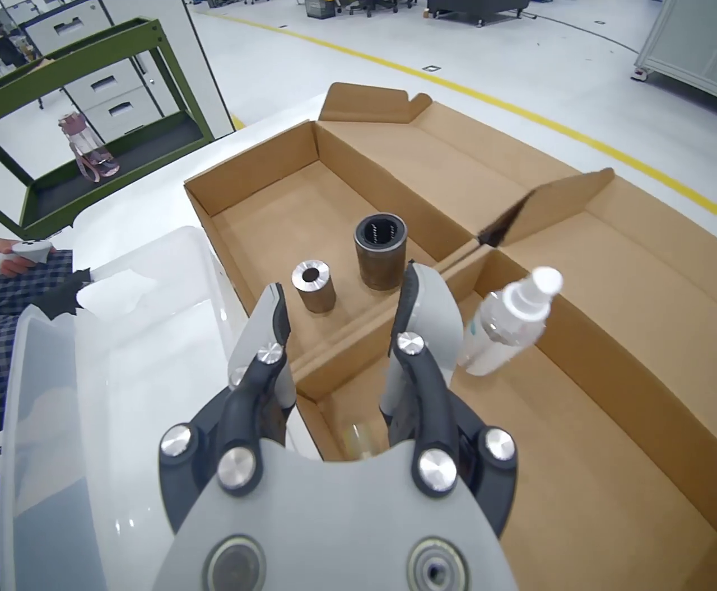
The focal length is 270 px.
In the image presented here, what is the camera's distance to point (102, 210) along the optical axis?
0.473 metres

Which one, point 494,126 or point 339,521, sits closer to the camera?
point 339,521

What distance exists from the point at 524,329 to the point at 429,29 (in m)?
3.591

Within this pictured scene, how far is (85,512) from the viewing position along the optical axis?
224mm

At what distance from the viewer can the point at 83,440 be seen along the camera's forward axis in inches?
10.20

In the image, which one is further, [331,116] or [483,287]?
[331,116]

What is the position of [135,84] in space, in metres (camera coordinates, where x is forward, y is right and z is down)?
(1.346, -1.151, -1.084)

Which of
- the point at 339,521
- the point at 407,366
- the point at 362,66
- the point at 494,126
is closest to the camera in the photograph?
the point at 339,521

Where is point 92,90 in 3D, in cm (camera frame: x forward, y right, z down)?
(126.6, -133.1, -101.3)

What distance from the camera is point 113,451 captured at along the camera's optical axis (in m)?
0.250

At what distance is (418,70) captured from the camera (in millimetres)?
2009

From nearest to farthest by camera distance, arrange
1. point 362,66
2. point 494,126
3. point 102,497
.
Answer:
point 102,497
point 494,126
point 362,66

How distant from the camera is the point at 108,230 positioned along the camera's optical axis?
0.439 meters

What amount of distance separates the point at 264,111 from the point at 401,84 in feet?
3.384

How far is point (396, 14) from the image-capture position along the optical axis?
2948 mm

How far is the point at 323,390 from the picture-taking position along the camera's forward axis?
23.9cm

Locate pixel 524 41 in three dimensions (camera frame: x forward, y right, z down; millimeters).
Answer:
(2183, 1590, -2187)

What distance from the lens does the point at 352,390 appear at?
0.820 feet

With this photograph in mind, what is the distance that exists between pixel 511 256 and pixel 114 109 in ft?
6.723

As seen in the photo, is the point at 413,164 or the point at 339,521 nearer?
the point at 339,521

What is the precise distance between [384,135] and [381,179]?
129 millimetres

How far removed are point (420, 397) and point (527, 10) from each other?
4.603 m

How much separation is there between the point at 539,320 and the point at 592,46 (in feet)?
11.658
